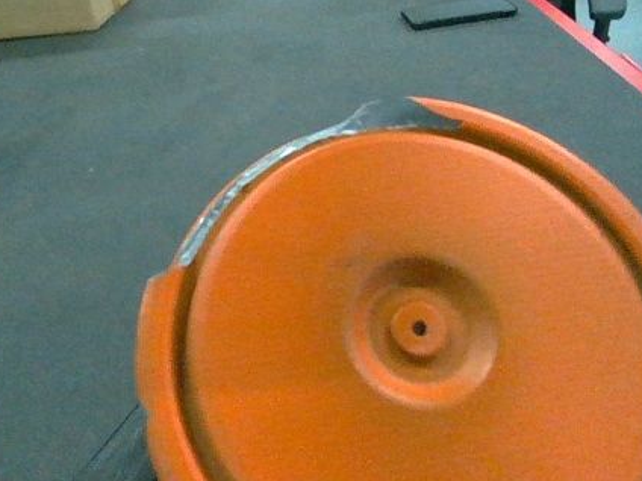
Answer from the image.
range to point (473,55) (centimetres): 84.5
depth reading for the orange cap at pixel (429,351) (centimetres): 8.0
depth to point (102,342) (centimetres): 43.7
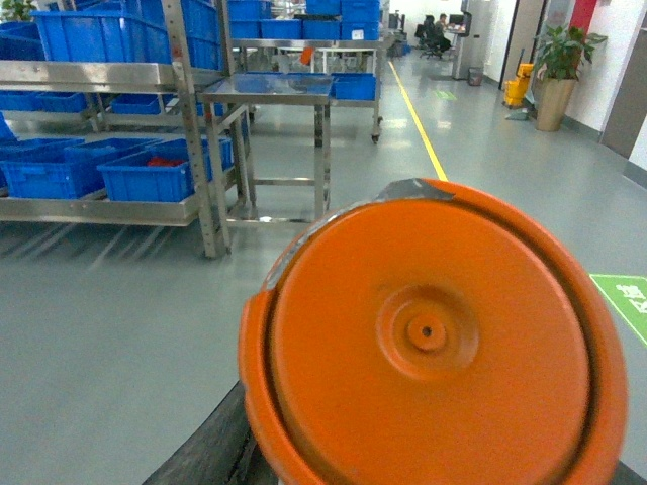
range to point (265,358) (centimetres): 7.2
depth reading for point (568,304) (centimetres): 6.8
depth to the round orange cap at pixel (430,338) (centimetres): 7.4
